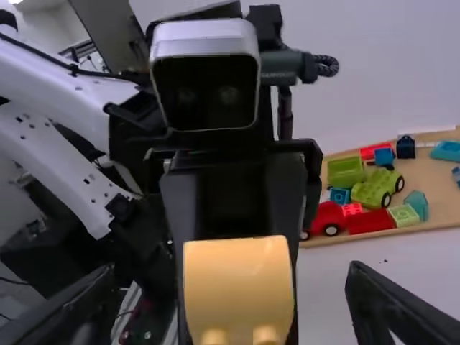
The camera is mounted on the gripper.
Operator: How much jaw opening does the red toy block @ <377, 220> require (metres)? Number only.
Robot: 0.031
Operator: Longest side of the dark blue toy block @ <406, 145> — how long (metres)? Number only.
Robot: 0.045
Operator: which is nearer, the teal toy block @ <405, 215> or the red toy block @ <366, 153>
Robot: teal toy block
